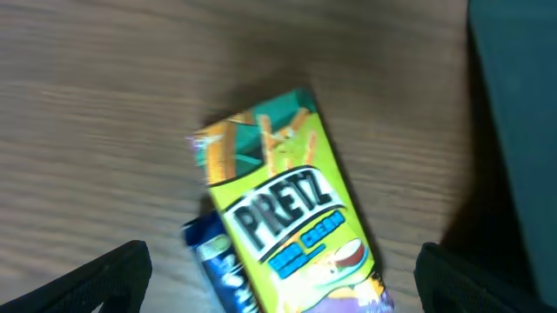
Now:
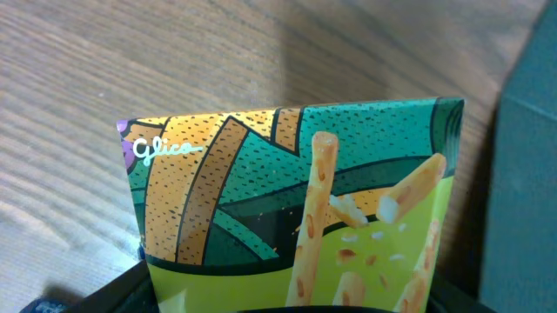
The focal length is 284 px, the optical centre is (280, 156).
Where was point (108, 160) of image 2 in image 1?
[121, 190]
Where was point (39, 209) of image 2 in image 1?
[71, 257]
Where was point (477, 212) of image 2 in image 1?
[490, 131]
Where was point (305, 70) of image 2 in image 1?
[276, 49]
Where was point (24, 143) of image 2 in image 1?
[43, 197]
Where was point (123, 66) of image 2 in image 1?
[112, 99]
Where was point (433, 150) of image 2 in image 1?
moved
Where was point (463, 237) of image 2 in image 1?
[485, 160]
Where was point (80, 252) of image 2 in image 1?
hidden
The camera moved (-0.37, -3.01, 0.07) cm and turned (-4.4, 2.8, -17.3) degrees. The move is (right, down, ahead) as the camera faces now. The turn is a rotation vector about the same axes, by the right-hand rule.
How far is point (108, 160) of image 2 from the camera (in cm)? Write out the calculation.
Match in image 1: (121, 190)
Lens distortion: small
Corrected for the turn = (121, 190) rotated by (4.4, -2.8, 17.3) degrees = (103, 117)
Disparity in y = 117 − 160 = -43 px
Pixels from centre = 117 − 156 = -39 px
Depth = (focal length × move down − pixels from centre × move ahead) ÷ disparity = (284 × (-3.01) − (-39) × 0.07) ÷ (-43) = (-854.84 − (-2.73)) ÷ (-43) = -852.11 ÷ (-43) = 19.8 cm
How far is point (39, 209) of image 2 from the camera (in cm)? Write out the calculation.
Match in image 1: (71, 257)
Lens distortion: small
Corrected for the turn = (71, 257) rotated by (4.4, -2.8, 17.3) degrees = (34, 167)
Disparity in y = 167 − 209 = -42 px
Pixels from centre = 167 − 156 = 11 px
Depth = (focal length × move down − pixels from centre × move ahead) ÷ disparity = (284 × (-3.01) − 11 × 0.07) ÷ (-42) = (-854.84 − 0.77) ÷ (-42) = -855.61 ÷ (-42) = 20.4 cm
